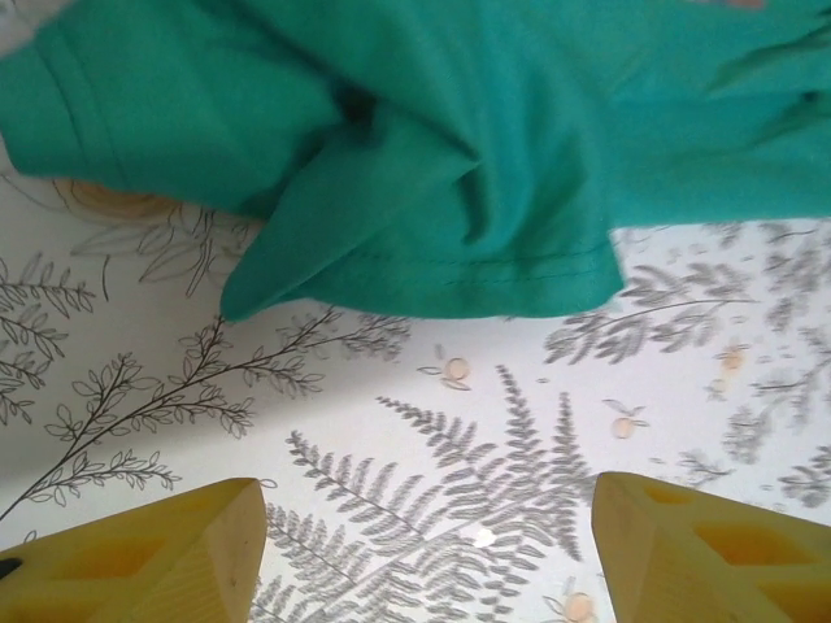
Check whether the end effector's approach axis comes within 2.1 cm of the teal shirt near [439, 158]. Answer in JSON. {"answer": false}
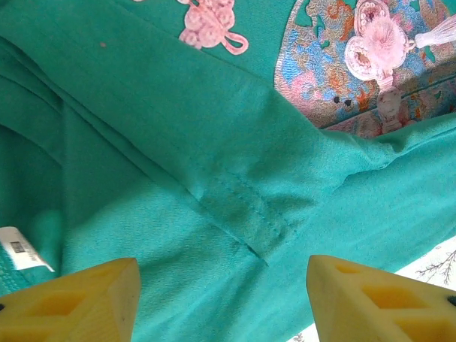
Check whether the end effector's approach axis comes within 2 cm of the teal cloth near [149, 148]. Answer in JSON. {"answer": false}
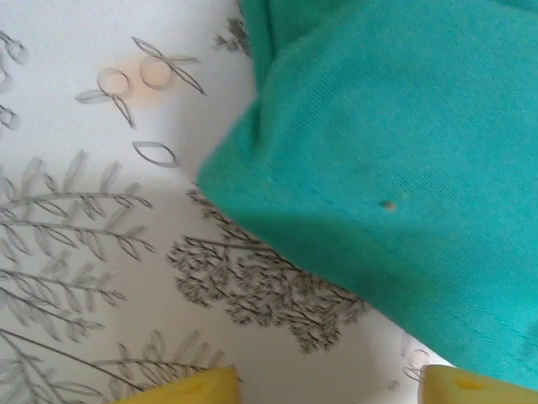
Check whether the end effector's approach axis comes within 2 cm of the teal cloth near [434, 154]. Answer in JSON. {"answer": false}
